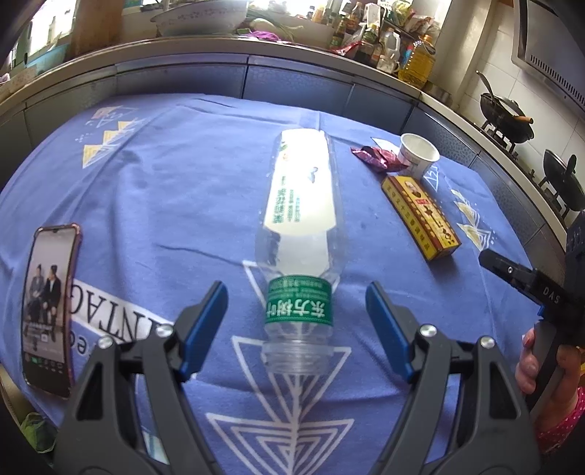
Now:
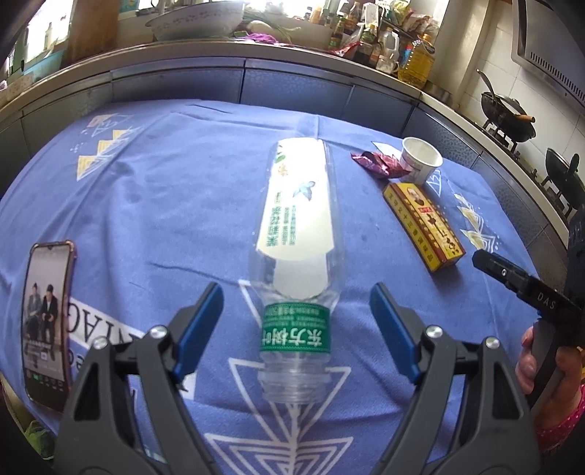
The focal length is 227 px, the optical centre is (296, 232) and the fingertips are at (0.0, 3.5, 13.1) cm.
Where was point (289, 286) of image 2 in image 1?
[294, 260]
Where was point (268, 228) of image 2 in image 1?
[274, 207]
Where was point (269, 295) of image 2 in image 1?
[273, 275]
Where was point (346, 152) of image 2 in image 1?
[346, 146]
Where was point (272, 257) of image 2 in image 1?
[278, 233]
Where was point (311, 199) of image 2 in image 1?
[314, 182]
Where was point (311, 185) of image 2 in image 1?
[314, 171]
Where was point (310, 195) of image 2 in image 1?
[313, 179]
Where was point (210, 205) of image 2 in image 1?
[216, 192]
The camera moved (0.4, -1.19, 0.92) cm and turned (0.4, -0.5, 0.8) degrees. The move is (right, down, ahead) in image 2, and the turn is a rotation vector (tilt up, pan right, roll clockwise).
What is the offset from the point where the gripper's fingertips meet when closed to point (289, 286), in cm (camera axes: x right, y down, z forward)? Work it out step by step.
Same point in image 1: (294, 260)
Lens distortion: small
Without the rotation = (294, 260) rotated by (-0.4, 0.5, -0.8) degrees = (296, 262)
Parallax in y = 262 − 286 = -24 px
Pixels from centre = 262 − 232 = 30 px
Depth = (focal length × move down − pixels from centre × move ahead) ÷ parallax = (227 × (-1.19) − 30 × 0.92) ÷ (-24) = (-270.13 − 27.6) ÷ (-24) = -297.73 ÷ (-24) = 12.4 cm
Right of the camera = (x − centre x) × depth ÷ focal length = (289 − 296) × 12.4 ÷ 227 = -0.4 cm
Down from the camera = (y − centre y) × depth ÷ focal length = (286 − 232) × 12.4 ÷ 227 = 2.9 cm
Offset = (right, down, depth) − fingertips = (-0.4, 2.9, 12.4) − (0.0, 3.5, 13.1) = (-0.4, -0.6, -0.7) cm
Between the fingers? yes
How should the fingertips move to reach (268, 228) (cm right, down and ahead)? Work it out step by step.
Same point in image 1: (274, 207)
Lens distortion: small
Without the rotation = (274, 207) rotated by (-0.4, 0.5, -0.8) degrees = (276, 209)
Parallax in y = 209 − 228 = -19 px
Pixels from centre = 209 − 232 = -23 px
Depth = (focal length × move down − pixels from centre × move ahead) ÷ parallax = (227 × (-1.19) − (-23) × 0.92) ÷ (-19) = (-270.13 − (-21.16)) ÷ (-19) = -248.97 ÷ (-19) = 13.1 cm
Right of the camera = (x − centre x) × depth ÷ focal length = (268 − 296) × 13.1 ÷ 227 = -1.6 cm
Down from the camera = (y − centre y) × depth ÷ focal length = (228 − 232) × 13.1 ÷ 227 = -0.2 cm
Offset = (right, down, depth) − fingertips = (-1.6, -0.2, 13.1) − (0.0, 3.5, 13.1) = (-1.6, -3.7, 0.0) cm
Between the fingers? no
